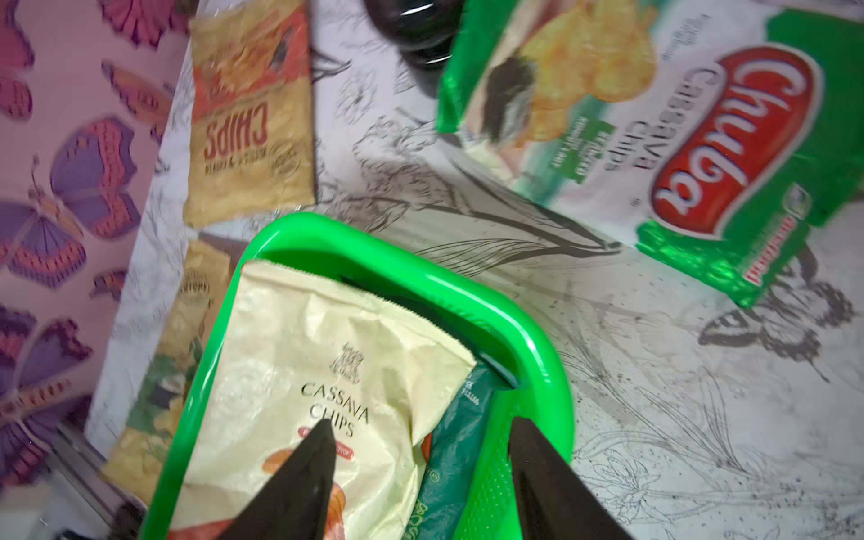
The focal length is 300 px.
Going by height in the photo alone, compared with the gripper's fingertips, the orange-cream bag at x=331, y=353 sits higher.
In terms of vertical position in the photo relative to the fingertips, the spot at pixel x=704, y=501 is further down.
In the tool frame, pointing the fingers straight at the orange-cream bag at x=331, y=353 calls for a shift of 8 centimetres left and 9 centimetres down.
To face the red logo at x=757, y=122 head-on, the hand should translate 22 centimetres right and 8 centimetres up.
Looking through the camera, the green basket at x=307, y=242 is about 25 centimetres away.
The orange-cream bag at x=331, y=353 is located 18 centimetres from the end effector's fingertips.
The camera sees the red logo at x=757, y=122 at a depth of 20 centimetres.
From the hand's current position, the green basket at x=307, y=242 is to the left.
